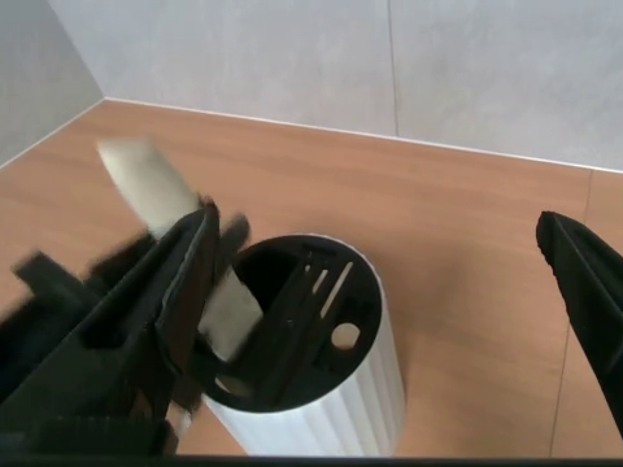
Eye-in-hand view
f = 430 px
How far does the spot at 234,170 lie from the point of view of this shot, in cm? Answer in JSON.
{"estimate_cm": 83.8}
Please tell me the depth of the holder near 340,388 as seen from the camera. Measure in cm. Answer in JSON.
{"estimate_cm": 26.7}
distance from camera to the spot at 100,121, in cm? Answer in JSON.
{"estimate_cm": 107.1}
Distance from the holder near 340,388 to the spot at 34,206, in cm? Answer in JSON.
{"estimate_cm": 88.0}
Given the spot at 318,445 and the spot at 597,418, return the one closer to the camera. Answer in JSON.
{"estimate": "spot at 318,445"}
